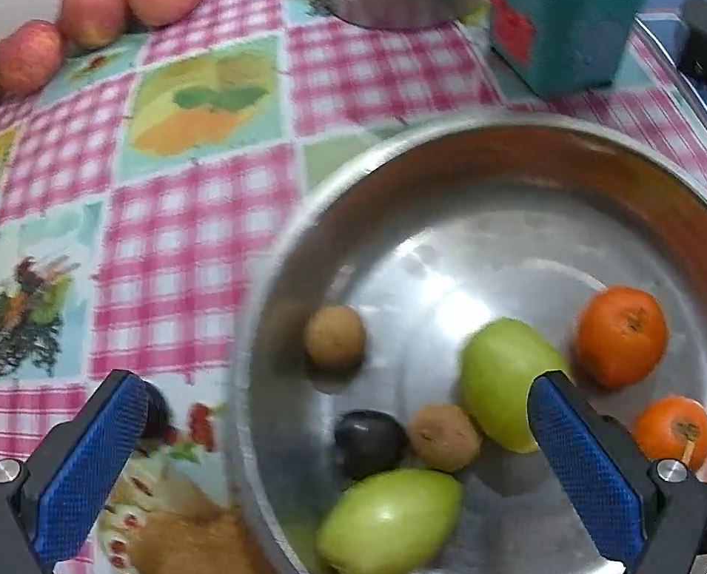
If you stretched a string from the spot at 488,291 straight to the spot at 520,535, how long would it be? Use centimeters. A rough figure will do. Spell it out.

Ten centimetres.

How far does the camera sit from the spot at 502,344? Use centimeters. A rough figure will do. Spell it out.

Fifteen centimetres.

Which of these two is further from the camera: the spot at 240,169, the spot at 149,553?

The spot at 240,169.

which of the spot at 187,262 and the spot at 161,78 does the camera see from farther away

The spot at 161,78.

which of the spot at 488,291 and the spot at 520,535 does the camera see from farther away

The spot at 488,291.

